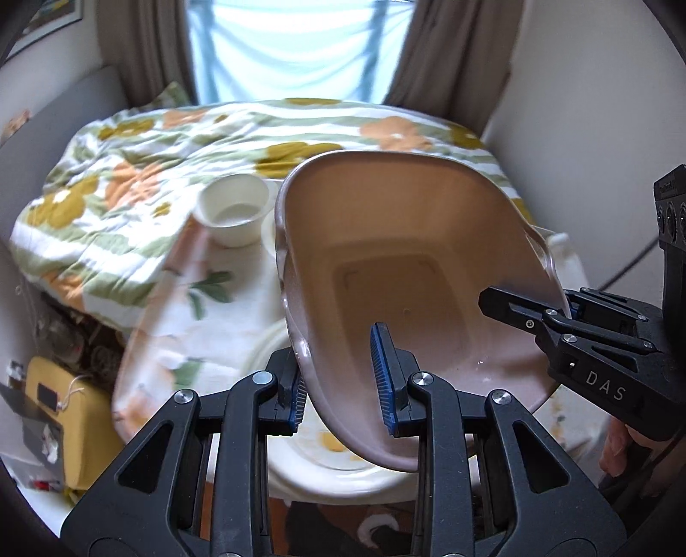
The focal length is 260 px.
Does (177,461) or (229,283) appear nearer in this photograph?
(177,461)

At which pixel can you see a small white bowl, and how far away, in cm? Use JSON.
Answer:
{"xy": [234, 210], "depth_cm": 36.3}

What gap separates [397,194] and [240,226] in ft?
0.652

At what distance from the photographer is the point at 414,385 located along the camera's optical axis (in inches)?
2.90

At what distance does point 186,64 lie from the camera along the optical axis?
92.3 cm

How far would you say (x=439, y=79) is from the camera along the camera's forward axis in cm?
101.6

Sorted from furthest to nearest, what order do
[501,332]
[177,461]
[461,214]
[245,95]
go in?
[245,95] > [461,214] > [501,332] > [177,461]

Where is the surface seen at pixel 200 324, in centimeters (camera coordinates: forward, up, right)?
(26.2, -6.9, -16.3)

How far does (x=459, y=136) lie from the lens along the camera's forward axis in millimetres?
1010

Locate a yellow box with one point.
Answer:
[64,411]

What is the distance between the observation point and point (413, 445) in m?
0.088

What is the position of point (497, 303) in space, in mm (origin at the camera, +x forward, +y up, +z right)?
(139, -25, 93)

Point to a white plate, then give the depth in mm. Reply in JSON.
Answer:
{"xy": [326, 463], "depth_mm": 194}

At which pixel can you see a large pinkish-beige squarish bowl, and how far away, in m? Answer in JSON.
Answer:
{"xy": [407, 266], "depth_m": 0.182}

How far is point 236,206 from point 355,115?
0.812m

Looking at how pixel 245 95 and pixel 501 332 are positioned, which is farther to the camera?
pixel 245 95

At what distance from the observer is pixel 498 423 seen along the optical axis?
54mm

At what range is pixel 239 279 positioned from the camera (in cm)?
30.3

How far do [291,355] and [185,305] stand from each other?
249 millimetres

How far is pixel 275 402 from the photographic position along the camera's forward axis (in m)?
0.071

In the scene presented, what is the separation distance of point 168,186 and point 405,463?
86.3cm
